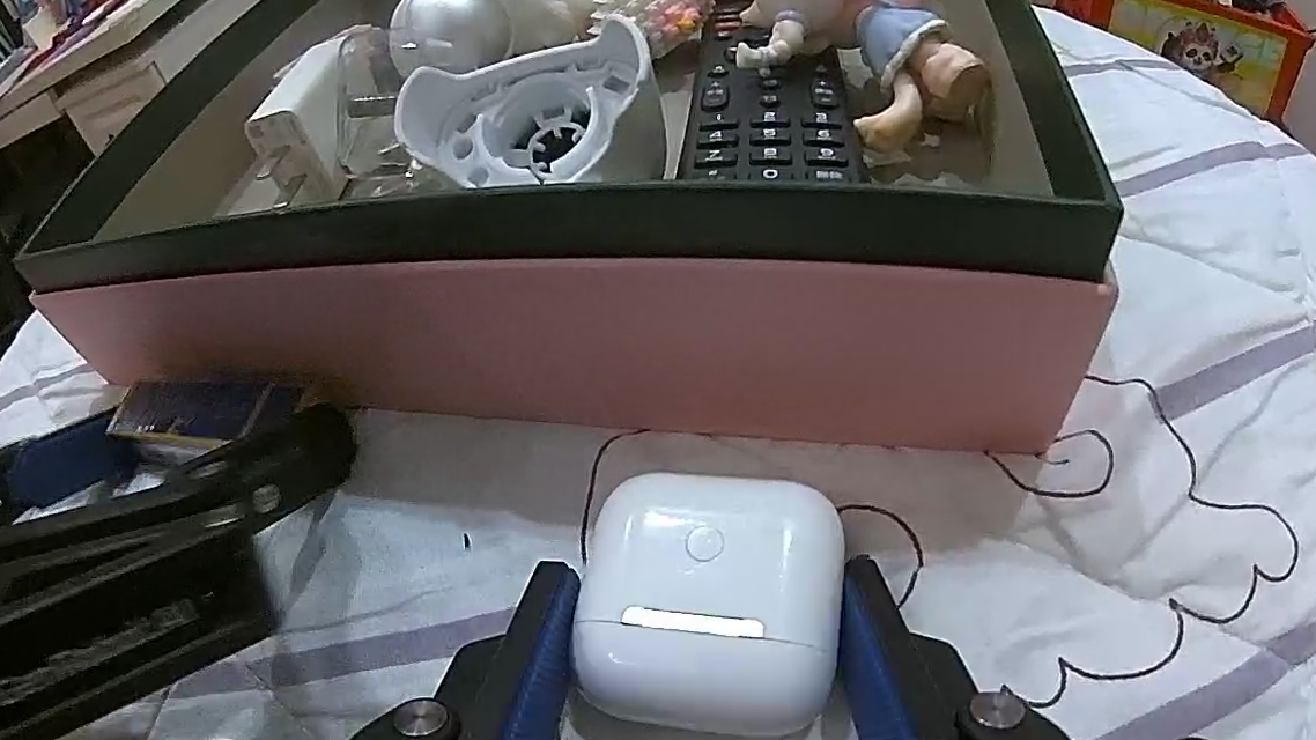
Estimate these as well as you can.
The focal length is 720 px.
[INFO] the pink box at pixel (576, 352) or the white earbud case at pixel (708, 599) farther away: The pink box.
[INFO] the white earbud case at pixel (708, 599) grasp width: 0.040 metres.
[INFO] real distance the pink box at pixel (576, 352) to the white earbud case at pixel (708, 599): 0.051 metres.
